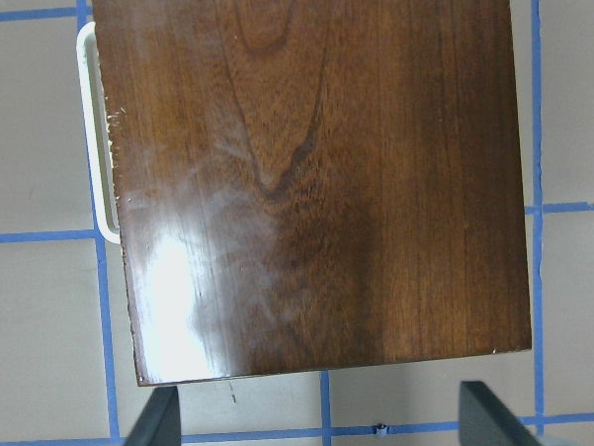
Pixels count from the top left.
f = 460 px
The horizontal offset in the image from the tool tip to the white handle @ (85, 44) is 0.16 meters left.
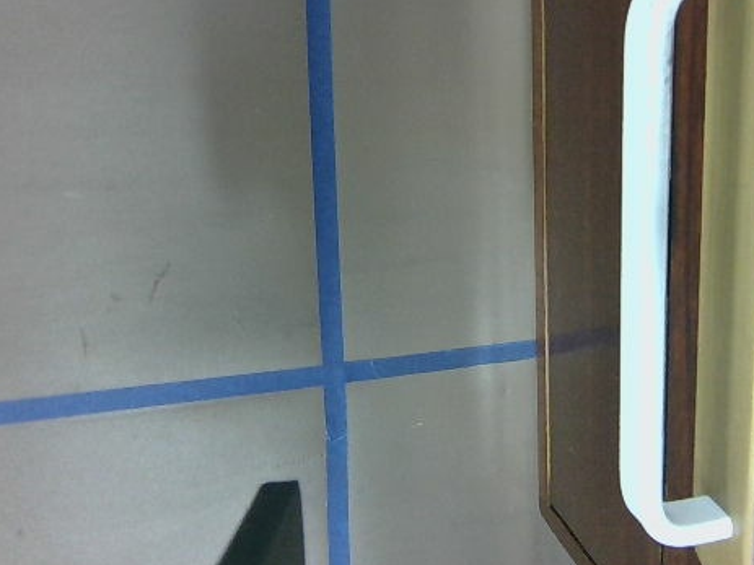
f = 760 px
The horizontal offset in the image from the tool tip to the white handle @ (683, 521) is 0.05 meters right.
